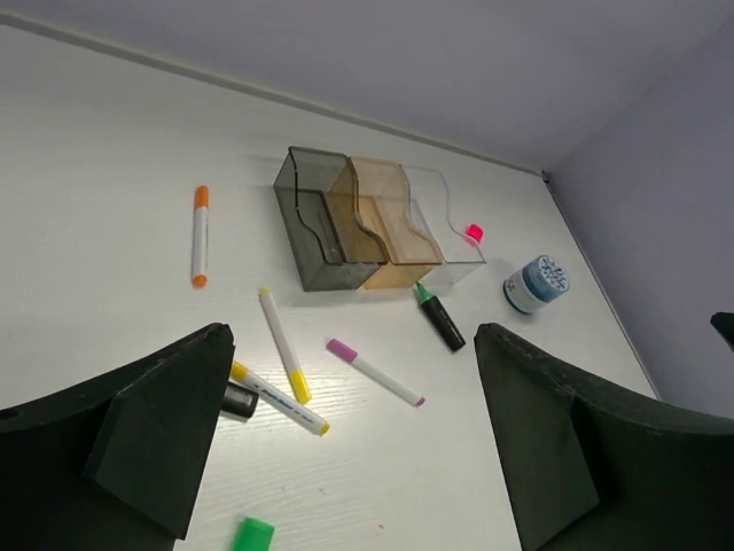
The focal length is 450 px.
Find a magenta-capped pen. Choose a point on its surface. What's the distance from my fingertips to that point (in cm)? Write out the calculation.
Where the fingertips would meet: pixel (352, 331), depth: about 14.9 cm
Magenta-capped pen: pixel (335, 344), depth: about 47.2 cm
Forward = object depth - fingertip depth = 47.2 - 14.9 = 32.3 cm
Right of the fingertips: about -3.1 cm
Down from the fingertips: about 4.9 cm
Distance = sqrt(forward^2 + right^2 + down^2) = sqrt(32.3^2 + (-3.1)^2 + 4.9^2) = 32.8 cm
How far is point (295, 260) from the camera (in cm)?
50.7
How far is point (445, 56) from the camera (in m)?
0.693
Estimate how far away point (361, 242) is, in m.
0.532
